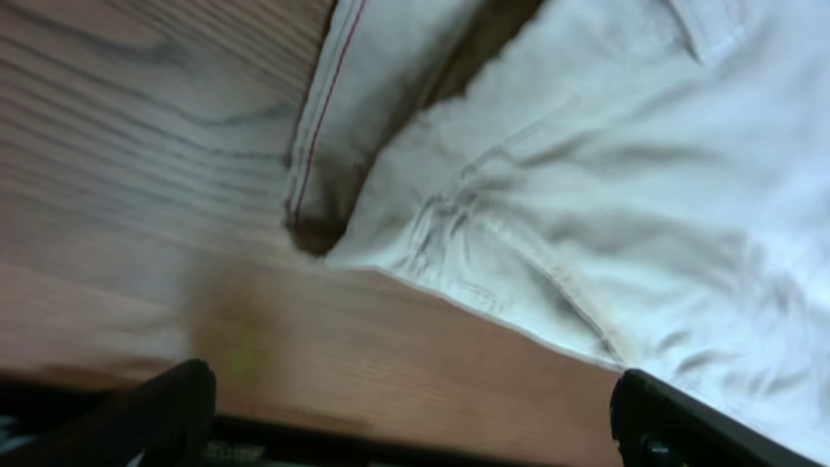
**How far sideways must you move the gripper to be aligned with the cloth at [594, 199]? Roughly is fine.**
8 centimeters right.

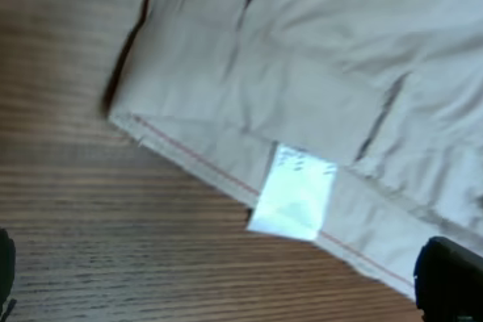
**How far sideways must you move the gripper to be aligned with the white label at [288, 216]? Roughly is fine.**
3 centimeters right.

